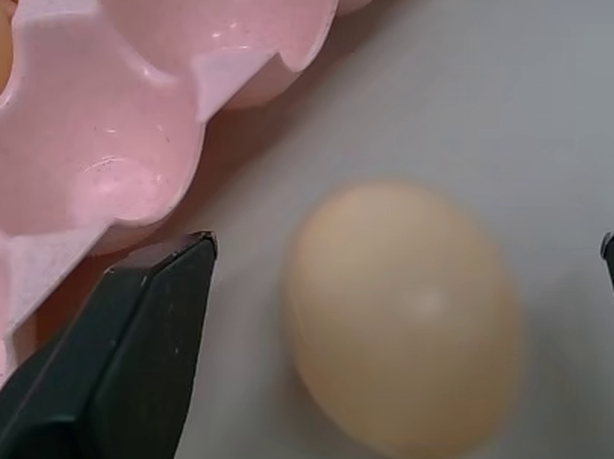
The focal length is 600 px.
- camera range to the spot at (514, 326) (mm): 91
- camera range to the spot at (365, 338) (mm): 86
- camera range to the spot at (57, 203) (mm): 116
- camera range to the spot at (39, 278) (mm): 90
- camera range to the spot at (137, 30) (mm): 126
